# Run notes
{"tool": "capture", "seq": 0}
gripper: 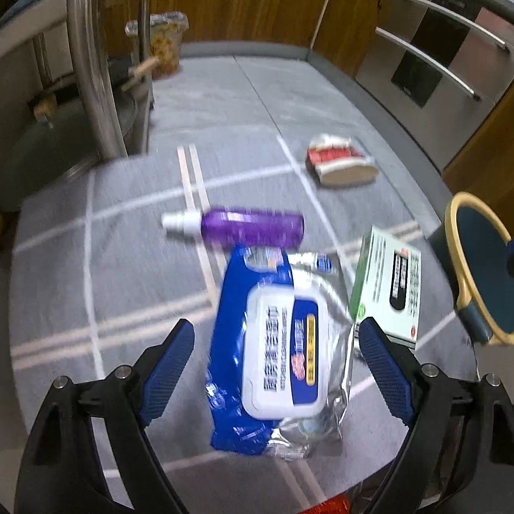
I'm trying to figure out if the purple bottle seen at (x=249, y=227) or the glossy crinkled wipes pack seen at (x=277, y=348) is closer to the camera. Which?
The glossy crinkled wipes pack.
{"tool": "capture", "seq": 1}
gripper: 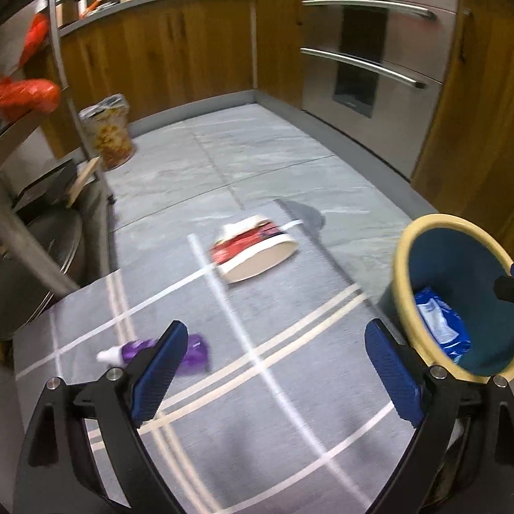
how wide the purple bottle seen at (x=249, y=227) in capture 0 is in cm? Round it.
4 centimetres.
